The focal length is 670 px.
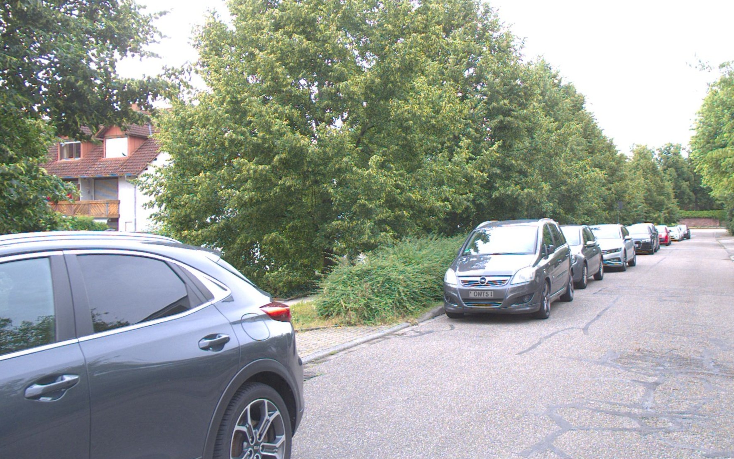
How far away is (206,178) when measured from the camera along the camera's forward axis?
14.6 m

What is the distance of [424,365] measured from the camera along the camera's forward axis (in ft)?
25.3

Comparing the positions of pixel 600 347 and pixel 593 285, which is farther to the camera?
pixel 593 285

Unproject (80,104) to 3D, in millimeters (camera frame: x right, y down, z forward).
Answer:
(-3229, -1346, 7548)

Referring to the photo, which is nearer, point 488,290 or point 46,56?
point 46,56

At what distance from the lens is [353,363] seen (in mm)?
8008

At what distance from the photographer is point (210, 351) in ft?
11.0

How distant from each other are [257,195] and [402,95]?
4.42 meters

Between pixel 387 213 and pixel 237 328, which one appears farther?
pixel 387 213

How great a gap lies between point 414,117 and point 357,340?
6.82 meters

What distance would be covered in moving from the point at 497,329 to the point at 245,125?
748cm

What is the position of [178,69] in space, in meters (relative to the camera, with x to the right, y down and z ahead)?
(-2.28, -1.84, 8.10)

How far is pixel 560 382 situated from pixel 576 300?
7337mm

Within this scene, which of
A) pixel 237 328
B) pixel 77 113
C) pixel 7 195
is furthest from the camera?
pixel 77 113

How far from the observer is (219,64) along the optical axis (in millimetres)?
14844

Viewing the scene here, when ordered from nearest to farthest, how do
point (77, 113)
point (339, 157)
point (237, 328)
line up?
point (237, 328)
point (77, 113)
point (339, 157)

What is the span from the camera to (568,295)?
13538 millimetres

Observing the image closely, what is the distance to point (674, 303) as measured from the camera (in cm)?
1275

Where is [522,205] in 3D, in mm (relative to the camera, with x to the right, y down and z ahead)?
(5339, -799, 23099)

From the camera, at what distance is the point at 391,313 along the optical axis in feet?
37.4

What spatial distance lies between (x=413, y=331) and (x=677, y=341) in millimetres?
3695

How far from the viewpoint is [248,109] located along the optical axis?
14.0m

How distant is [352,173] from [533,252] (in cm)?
485
